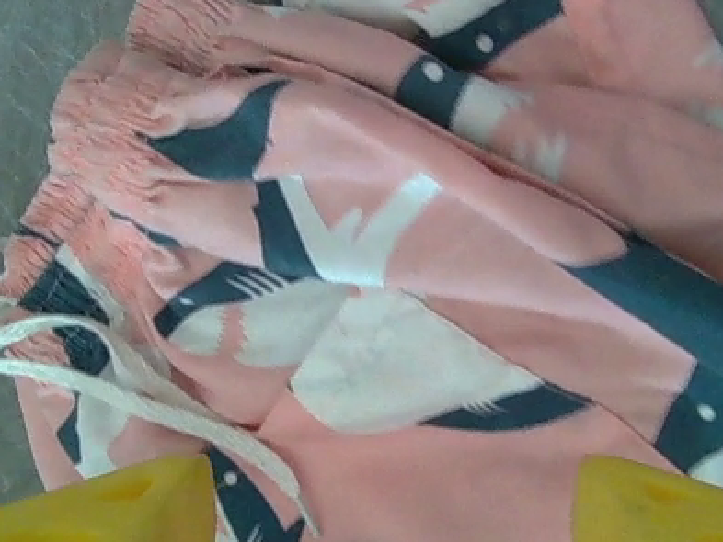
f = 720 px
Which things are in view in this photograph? A patterned pink garment with a white drawstring, a grey surface and two yellow gripper fingers are in view.
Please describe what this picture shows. A pink garment with a dark blue and white pattern, a gathered elastic waistband and a white drawstring lies on a grey surface, with two yellow gripper fingers at the bottom edge of the view.
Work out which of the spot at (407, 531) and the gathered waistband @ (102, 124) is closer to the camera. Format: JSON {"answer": "gathered waistband @ (102, 124)"}
